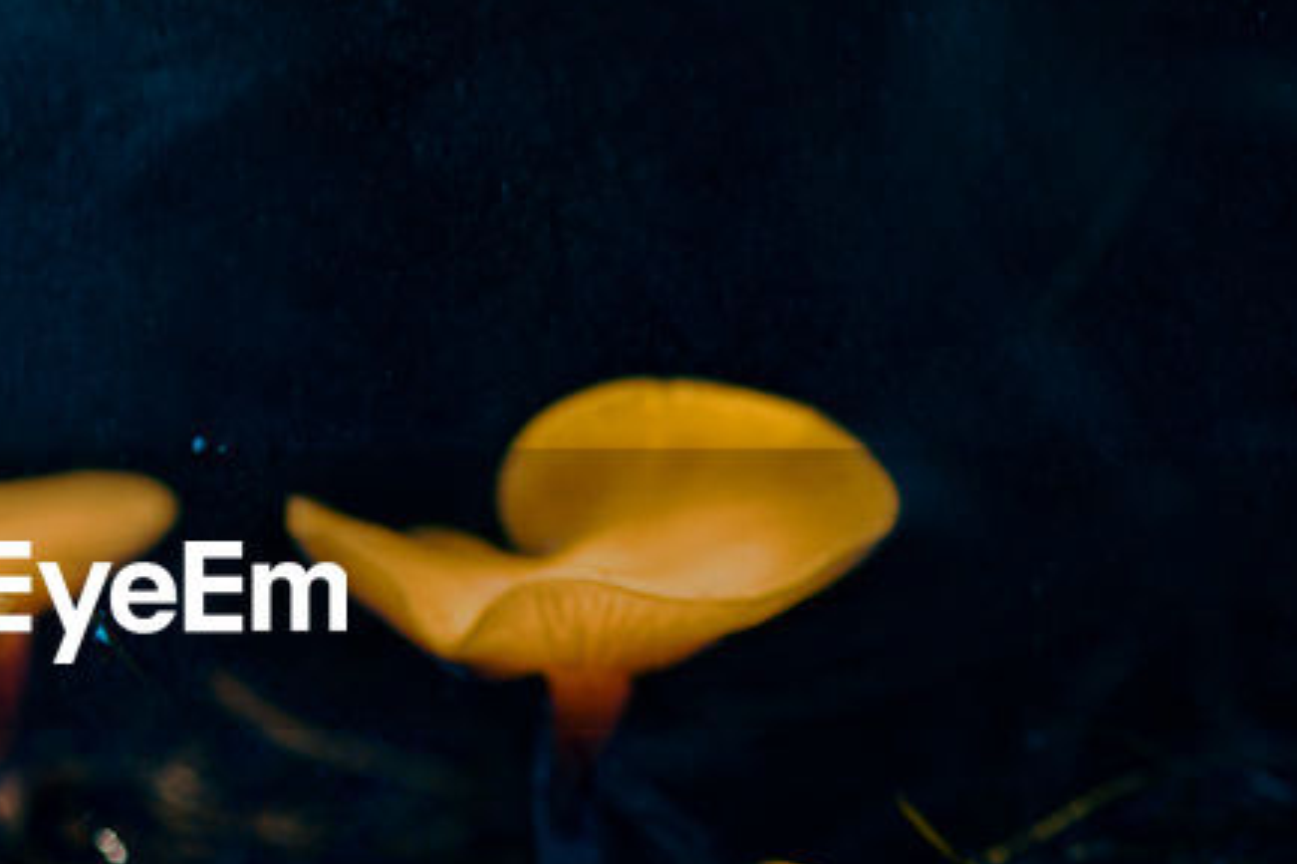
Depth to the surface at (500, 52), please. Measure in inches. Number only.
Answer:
6.5
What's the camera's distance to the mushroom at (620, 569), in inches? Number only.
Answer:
6.0
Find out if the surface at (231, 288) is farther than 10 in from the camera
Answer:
Nope
